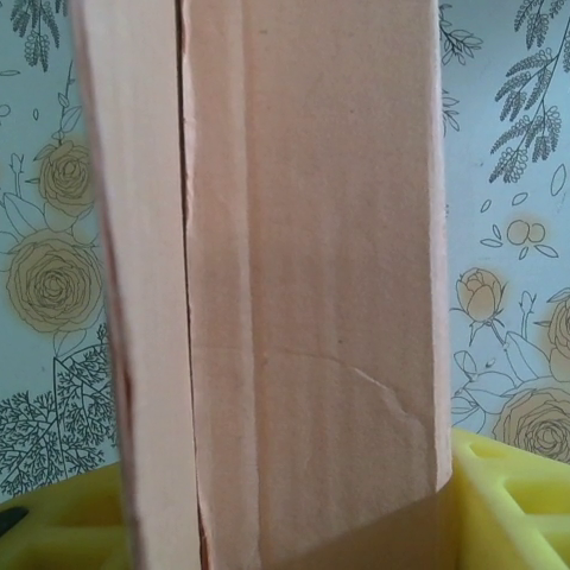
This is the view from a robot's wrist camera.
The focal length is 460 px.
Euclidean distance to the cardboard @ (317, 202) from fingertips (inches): 2.1
